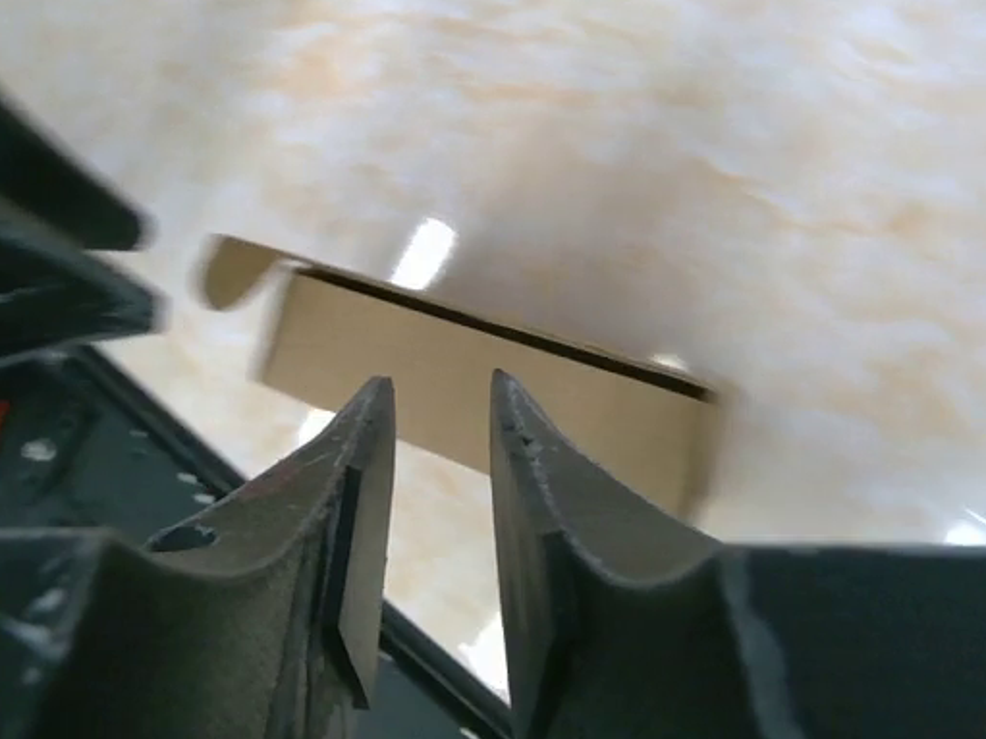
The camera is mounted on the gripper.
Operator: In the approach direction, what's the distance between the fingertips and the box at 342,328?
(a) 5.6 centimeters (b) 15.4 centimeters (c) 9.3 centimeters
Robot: c
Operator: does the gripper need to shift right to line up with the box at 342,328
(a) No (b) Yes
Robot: a
